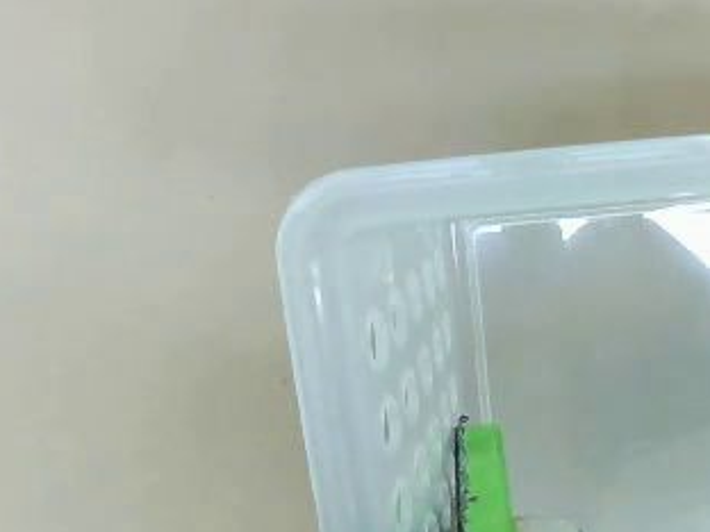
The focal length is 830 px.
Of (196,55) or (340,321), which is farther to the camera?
(196,55)

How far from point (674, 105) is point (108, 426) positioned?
181mm

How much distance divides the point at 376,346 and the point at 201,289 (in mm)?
108

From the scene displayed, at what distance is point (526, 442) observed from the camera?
0.635 feet

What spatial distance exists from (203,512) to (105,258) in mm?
79

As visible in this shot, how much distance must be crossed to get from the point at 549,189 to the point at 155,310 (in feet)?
0.475

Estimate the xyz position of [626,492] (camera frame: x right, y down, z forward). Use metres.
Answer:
(0.066, 0.056, 0.190)

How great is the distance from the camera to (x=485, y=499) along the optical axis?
0.123 m

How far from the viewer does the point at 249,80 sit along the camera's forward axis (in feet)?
0.693

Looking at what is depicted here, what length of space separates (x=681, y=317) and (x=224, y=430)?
126 mm

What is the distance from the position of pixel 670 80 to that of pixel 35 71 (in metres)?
0.175

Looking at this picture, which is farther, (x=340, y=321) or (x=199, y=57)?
(x=199, y=57)

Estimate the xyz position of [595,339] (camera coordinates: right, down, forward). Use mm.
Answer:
(56, 18, 187)

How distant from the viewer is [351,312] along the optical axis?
0.116 meters

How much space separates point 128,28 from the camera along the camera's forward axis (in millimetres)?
217

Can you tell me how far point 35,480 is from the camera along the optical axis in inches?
9.62

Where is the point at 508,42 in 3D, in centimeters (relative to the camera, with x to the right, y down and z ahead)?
(3.8, -5.5, 19.6)

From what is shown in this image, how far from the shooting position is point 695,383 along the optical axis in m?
0.184

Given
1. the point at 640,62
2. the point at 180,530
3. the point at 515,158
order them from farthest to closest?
1. the point at 180,530
2. the point at 640,62
3. the point at 515,158

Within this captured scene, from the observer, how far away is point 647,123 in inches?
7.52

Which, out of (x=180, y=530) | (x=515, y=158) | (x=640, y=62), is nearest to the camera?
(x=515, y=158)

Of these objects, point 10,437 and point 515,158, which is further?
point 10,437

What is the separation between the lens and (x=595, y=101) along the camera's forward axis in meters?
0.193
